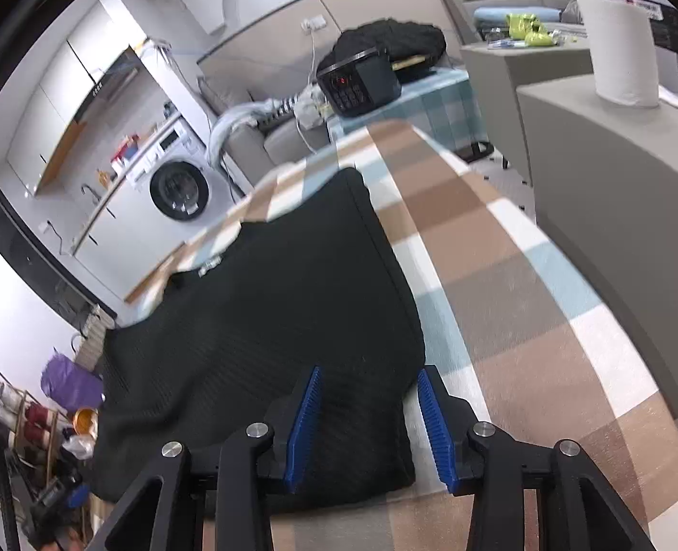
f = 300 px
Question: So how far away from us is the surface at (225, 454) in this picture? Tell me briefly.
Answer: I'd estimate 6 cm.

Question: The surface at (541, 262) — depth? Tell me briefly.
Answer: It's 17 cm away.

Question: How much extra depth does the surface at (237, 85) have over the surface at (584, 371)? Tell me briefly.
Answer: 182 cm more distance.

Question: quick check: the surface at (220, 122) or the surface at (408, 285) closer to cam? Tell me briefly.
Answer: The surface at (408, 285) is closest.

Question: Let me know whether the surface at (408, 156) is farther from the camera than 60 cm. Yes or no?
Answer: no

